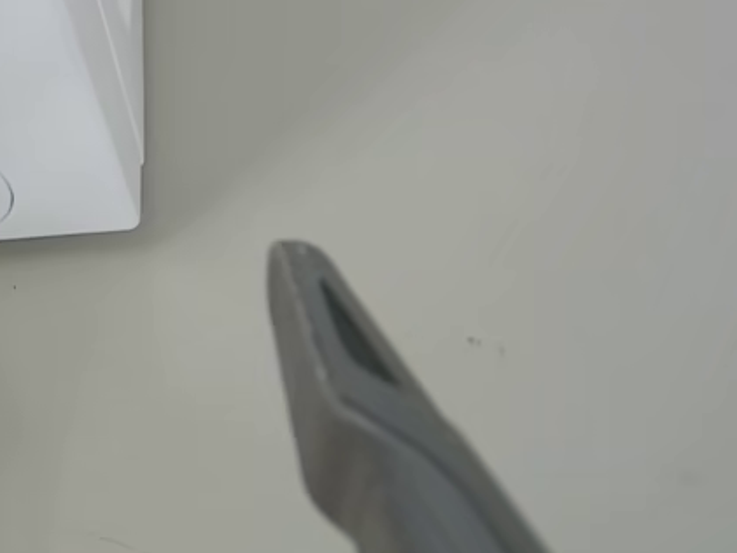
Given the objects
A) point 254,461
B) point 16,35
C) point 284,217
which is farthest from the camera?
point 284,217

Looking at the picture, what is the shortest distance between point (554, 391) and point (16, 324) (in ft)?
0.908

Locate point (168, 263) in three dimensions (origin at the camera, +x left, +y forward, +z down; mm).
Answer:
(109, 479, -7)

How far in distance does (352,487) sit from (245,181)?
429mm

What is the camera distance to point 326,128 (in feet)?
1.718

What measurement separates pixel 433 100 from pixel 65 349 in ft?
0.847

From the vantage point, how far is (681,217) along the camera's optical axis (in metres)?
0.507

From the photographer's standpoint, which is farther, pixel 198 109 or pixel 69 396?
pixel 198 109

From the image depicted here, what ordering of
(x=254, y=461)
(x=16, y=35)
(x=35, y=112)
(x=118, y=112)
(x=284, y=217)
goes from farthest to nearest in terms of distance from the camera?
(x=284, y=217) > (x=254, y=461) > (x=118, y=112) > (x=35, y=112) > (x=16, y=35)

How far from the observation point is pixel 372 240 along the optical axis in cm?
49.3

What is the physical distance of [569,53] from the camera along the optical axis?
21.73 inches

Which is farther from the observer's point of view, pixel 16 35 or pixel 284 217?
pixel 284 217

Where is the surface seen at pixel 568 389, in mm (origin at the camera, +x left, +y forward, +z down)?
(-90, 464, 53)

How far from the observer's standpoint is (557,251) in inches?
19.52

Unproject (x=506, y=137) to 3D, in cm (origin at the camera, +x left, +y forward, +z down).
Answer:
(-7.3, 52.6, -7.9)

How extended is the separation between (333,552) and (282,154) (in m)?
0.222

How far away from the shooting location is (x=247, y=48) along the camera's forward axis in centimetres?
54.8

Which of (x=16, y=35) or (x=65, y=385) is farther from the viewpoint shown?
(x=65, y=385)

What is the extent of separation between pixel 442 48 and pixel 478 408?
0.222m

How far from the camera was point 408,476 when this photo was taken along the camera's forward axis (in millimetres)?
82

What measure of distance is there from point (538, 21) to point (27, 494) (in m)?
0.403

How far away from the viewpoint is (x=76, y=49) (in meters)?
0.319

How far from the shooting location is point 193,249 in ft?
1.589
